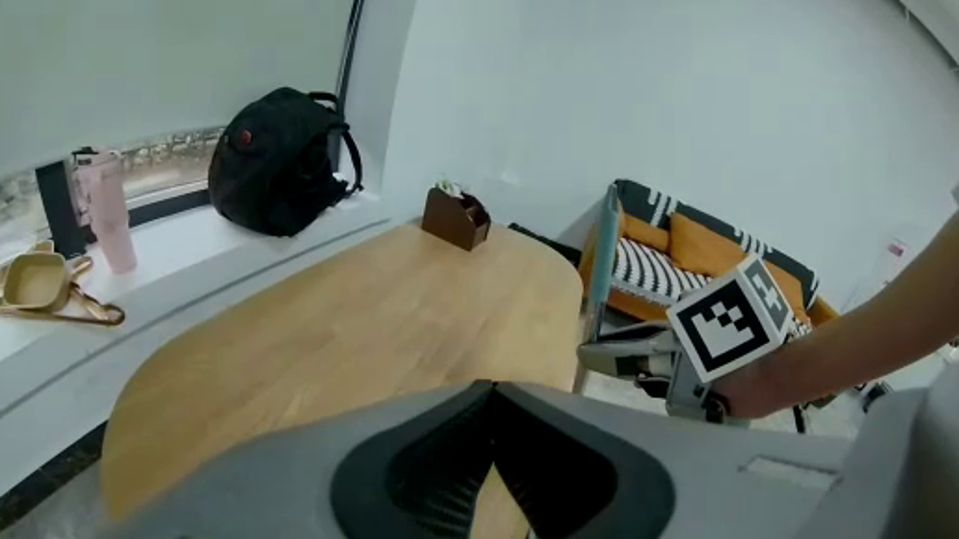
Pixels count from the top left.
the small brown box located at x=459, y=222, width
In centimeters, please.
11.4
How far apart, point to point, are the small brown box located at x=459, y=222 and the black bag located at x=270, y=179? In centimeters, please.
45.4
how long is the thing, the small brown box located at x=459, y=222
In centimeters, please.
17.4
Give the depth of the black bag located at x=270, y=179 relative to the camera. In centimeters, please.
52.9
